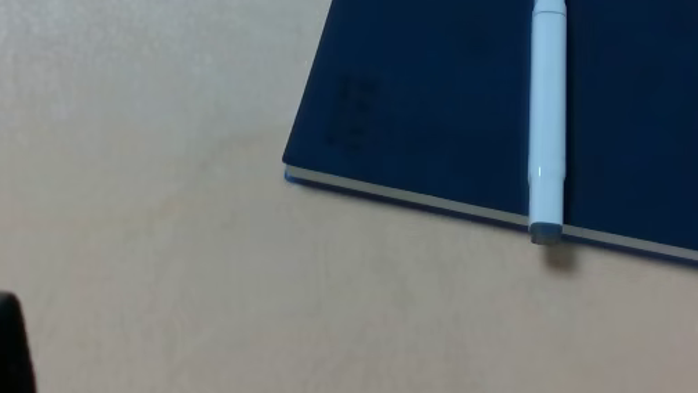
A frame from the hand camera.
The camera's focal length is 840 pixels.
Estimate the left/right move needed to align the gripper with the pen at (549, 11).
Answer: 95 millimetres right, approximately.
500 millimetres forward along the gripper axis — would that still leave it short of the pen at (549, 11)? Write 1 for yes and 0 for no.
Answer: 0
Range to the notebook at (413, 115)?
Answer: Around 383 millimetres.
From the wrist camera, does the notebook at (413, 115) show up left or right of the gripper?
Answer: From what I can see, right.
